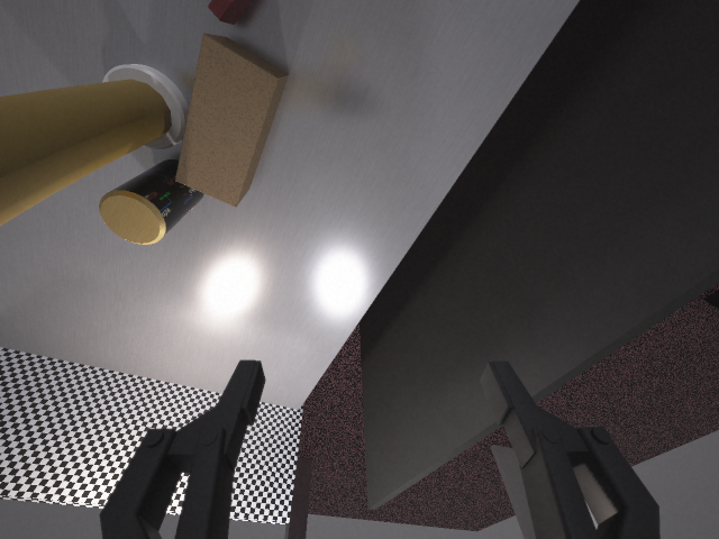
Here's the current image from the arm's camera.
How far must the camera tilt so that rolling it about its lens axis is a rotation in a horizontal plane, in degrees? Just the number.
36

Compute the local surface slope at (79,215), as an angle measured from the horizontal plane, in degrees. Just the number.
0

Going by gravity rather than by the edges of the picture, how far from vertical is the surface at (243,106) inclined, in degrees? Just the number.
90

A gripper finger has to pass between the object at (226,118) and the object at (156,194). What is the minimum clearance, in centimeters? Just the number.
0.6

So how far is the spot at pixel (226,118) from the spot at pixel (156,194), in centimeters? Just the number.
11.5

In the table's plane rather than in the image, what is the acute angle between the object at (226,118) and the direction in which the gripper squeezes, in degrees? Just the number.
63

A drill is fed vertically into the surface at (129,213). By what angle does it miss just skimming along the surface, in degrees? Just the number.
90

